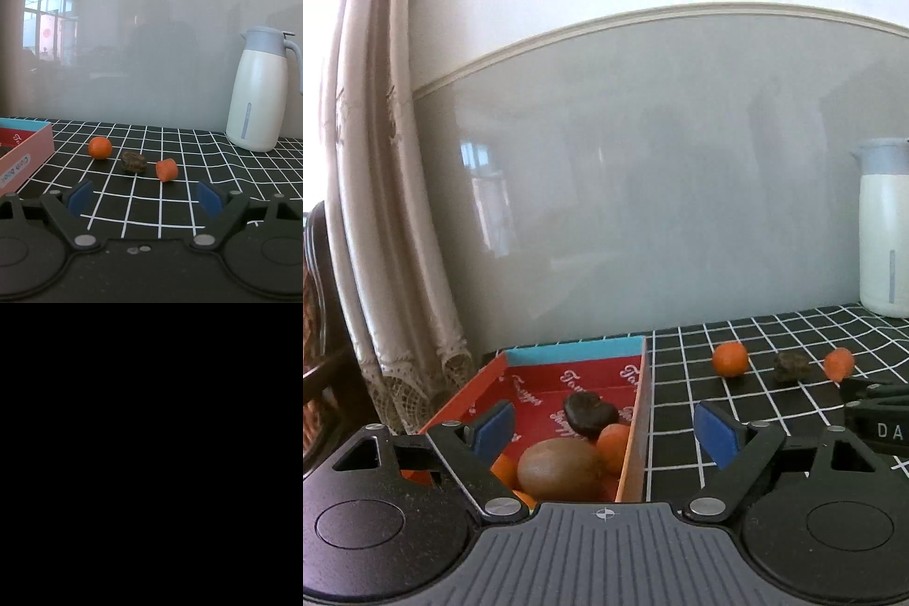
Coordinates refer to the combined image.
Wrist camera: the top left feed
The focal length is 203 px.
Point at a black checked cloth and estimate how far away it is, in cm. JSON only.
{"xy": [252, 186], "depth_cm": 27.6}
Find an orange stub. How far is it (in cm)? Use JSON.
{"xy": [166, 170], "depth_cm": 27.9}
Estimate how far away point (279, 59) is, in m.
0.317
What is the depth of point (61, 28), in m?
0.457
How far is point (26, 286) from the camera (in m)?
0.033
